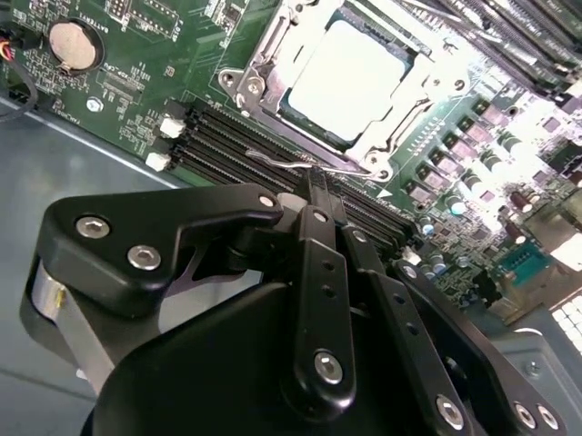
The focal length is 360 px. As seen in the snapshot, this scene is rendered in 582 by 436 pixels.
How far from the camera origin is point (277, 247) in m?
0.111

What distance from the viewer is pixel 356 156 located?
0.602 feet

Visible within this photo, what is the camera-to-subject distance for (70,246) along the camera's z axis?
6.7cm

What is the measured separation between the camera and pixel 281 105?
17.2 centimetres

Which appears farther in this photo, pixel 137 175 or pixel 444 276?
pixel 444 276

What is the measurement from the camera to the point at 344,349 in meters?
0.068

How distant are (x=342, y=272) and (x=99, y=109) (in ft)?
0.508

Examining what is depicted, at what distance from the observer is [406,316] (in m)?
0.087

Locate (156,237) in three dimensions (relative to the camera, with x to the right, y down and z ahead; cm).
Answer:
(-2.9, 0.5, 7.8)

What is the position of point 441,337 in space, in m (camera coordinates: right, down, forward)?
(0.042, 0.033, 0.099)

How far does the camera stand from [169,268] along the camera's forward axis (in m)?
0.073

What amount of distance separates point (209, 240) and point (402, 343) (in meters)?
0.054

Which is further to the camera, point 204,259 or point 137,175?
point 137,175

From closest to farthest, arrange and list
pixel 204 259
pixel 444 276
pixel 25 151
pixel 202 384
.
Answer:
pixel 202 384
pixel 204 259
pixel 25 151
pixel 444 276

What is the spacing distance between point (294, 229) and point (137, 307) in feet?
0.185

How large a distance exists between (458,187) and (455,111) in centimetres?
4.4

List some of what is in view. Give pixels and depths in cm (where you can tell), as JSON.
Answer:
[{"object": "cpu", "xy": [350, 76], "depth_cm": 16.1}, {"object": "retention lever", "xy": [305, 163]}]

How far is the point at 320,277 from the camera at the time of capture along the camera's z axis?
0.086 m
